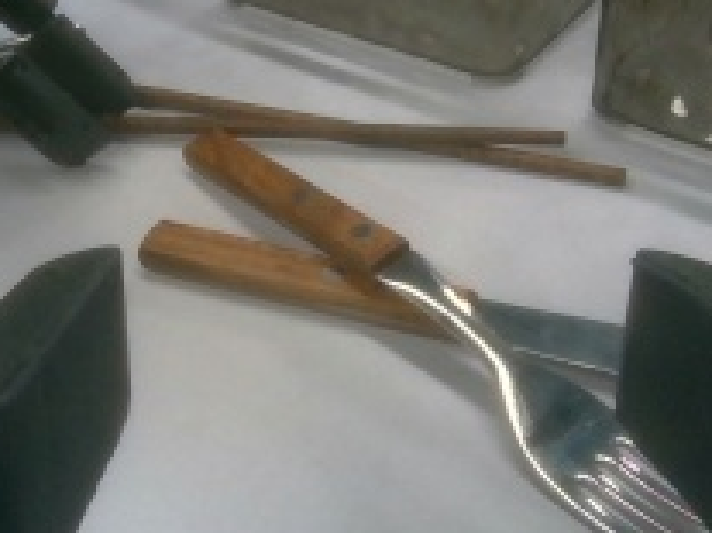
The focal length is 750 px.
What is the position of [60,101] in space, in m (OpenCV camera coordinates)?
(-0.098, -0.055, 0.240)

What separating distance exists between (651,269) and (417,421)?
0.091 m

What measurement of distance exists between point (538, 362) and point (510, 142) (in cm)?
8.7

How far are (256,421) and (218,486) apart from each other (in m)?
0.018

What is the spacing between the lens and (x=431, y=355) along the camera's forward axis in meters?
0.188

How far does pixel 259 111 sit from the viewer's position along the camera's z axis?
265 mm

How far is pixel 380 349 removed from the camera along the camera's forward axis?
19.1 centimetres

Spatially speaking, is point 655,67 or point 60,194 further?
point 60,194

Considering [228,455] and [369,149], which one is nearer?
[228,455]

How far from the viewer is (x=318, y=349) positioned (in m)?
0.194

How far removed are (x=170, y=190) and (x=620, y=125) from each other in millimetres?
146

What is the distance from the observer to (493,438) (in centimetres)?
17.1

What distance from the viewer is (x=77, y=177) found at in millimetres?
258

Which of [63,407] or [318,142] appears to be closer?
[63,407]

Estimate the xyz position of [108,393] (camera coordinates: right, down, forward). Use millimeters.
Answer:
(-30, 16, 90)

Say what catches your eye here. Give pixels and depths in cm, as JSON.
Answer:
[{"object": "wood-handled fork", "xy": [472, 345], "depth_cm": 18.0}, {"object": "wood-handled knife", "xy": [266, 273], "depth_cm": 20.1}]

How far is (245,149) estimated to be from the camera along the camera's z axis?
236 millimetres

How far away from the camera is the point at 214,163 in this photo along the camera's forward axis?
23.5cm
